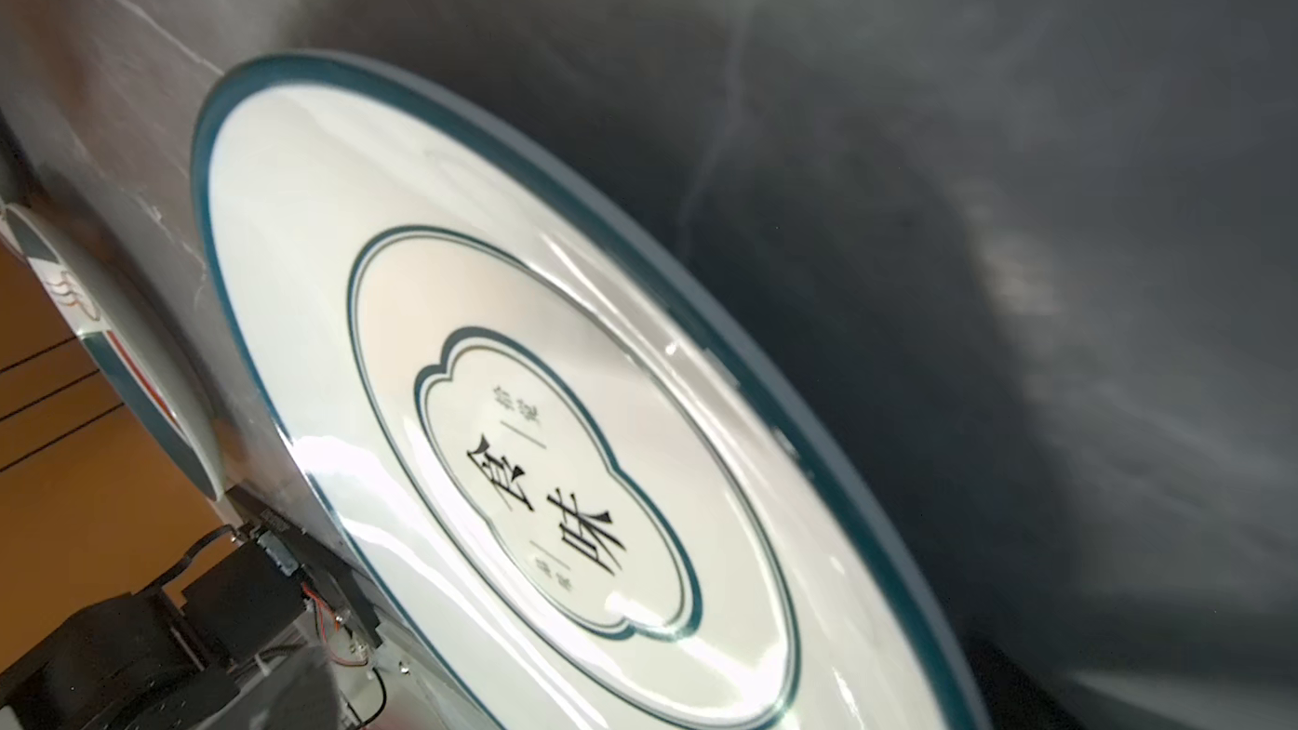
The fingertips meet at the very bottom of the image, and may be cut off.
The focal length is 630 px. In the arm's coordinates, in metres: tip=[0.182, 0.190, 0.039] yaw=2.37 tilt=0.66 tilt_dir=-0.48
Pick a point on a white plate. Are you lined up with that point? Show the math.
White plate: pixel (587, 490)
Where the gripper would land if lowered vertically: (718, 582)
Gap right in the image ≈ -0.032 m
Gap up in the image ≈ -0.002 m
Image right, in the arm's axes = (cos(yaw), sin(yaw)) = (cos(2.37), sin(2.37)) = (-0.717, 0.697)
Image up, in the arm's axes = (-sin(yaw), cos(yaw)) = (-0.697, -0.717)
Move = gap right × image right + gap up × image up = -0.032 × (-0.717, 0.697) + (-0.002) × (-0.697, -0.717) = (0.024, -0.021) m
Target = tip + move = (0.182, 0.190) + (0.024, -0.021) = (0.206, 0.169) m
Length of the move = √(0.024² + (-0.021)²) = 0.032 m
Lined up (within 0.02 m)? 0.032 ≥ 0.02, so no
